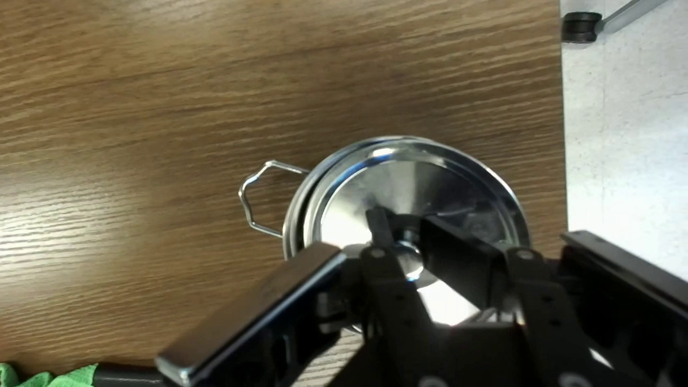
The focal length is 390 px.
**Question:** Which one is deeper in the image, the point at (144, 173) or the point at (38, 324)?
**Answer:** the point at (38, 324)

**Question:** Which one is deeper in the image, the point at (262, 46) or the point at (122, 236)?
**Answer:** the point at (122, 236)

**Question:** please estimate depth for the point at (112, 147)
**Answer:** 207 mm

**Question:** Distance of the point at (441, 79) from the lens?
**Answer:** 184 mm

**Question:** Find the distance between the point at (156, 20) and the camera.
**Answer:** 186 mm

**Question:** How far would I have to move to get from the point at (122, 236) to the point at (441, 79) in a straight line?
**Answer:** 191 mm

